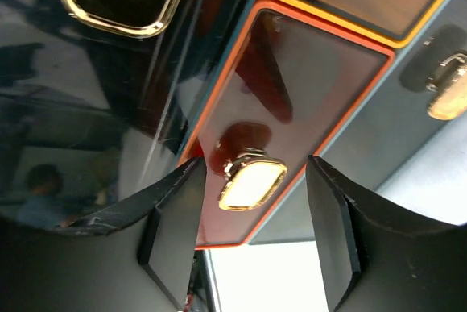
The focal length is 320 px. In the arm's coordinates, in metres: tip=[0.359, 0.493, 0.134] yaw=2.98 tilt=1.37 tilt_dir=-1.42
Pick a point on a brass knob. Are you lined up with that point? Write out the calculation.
Brass knob: at (251, 181)
Where the gripper would land if it went straight down: (254, 161)
Error right in the image ≈ -0.010 m
Error up in the image ≈ -0.008 m
Image right, in the arm's axes = (cos(yaw), sin(yaw)) = (cos(2.98), sin(2.98)) = (-0.987, 0.161)
Image up, in the arm's axes = (-sin(yaw), cos(yaw)) = (-0.161, -0.987)
Move = error right × image right + error up × image up = -0.010 × (-0.987, 0.161) + (-0.008) × (-0.161, -0.987) = (0.011, 0.006) m
Goal = tip + move = (0.359, 0.493) + (0.011, 0.006) = (0.370, 0.499) m
Length of the move = √(0.011² + 0.006²) = 0.013 m
Lined up (within 0.02 m)? 0.013 < 0.02, so yes
